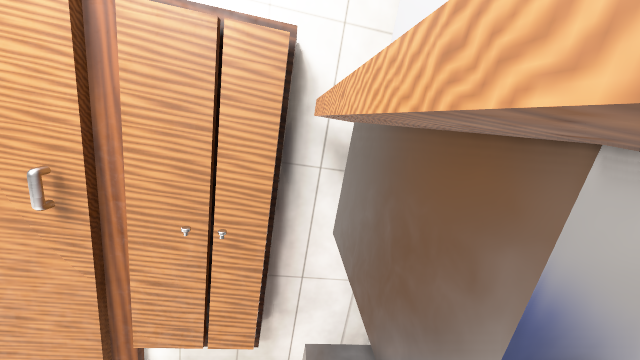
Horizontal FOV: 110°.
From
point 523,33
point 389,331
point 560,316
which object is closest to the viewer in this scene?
point 523,33

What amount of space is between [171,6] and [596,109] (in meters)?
0.940

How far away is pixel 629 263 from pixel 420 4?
40.1 centimetres

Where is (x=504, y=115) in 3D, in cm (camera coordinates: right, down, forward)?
(8.2, -2.9, 10.1)

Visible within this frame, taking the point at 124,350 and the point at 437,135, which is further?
the point at 124,350

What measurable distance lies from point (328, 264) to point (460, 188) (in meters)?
1.040

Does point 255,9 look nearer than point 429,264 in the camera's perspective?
No

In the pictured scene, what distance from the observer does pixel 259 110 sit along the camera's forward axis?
0.778 m

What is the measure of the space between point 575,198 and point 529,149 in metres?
0.054

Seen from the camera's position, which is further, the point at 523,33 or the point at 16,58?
the point at 16,58

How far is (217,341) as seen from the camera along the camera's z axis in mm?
1015

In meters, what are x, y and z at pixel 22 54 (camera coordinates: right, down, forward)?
(-0.971, -0.410, 0.744)

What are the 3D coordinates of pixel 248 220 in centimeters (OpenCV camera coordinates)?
(-27.6, 15.6, 88.0)

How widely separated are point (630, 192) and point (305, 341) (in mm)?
1523

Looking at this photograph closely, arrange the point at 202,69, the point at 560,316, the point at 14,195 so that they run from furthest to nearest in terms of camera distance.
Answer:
the point at 14,195 → the point at 202,69 → the point at 560,316

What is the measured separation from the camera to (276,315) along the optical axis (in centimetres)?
125.7

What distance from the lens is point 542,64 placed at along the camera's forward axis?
73mm

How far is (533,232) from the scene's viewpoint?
0.188 meters

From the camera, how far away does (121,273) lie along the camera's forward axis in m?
1.037

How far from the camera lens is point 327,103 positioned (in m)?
0.543

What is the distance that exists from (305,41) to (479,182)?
0.903 meters

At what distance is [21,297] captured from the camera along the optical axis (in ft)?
3.157

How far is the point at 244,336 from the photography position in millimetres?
1024
